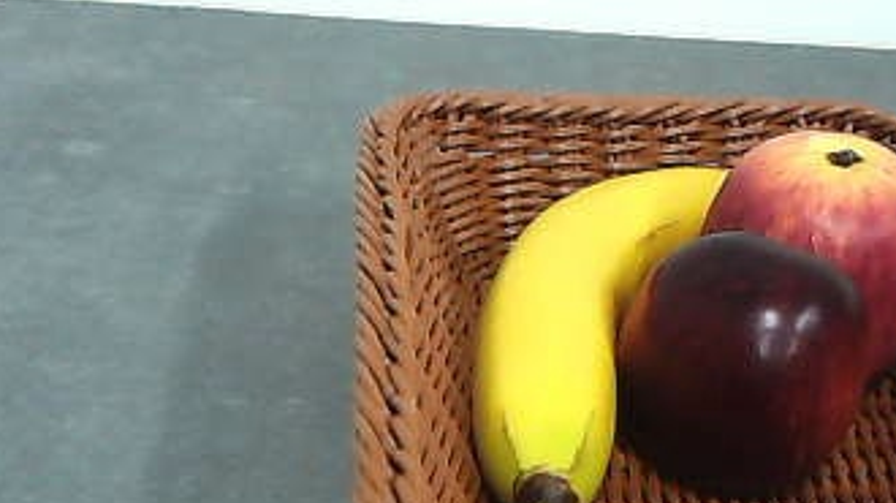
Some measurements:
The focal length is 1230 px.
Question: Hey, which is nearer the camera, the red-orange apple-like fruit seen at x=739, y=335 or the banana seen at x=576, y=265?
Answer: The red-orange apple-like fruit

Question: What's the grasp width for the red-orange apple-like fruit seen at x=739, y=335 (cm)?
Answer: 6.2 cm

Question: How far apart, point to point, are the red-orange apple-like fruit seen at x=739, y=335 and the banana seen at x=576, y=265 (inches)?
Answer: 2.4 in

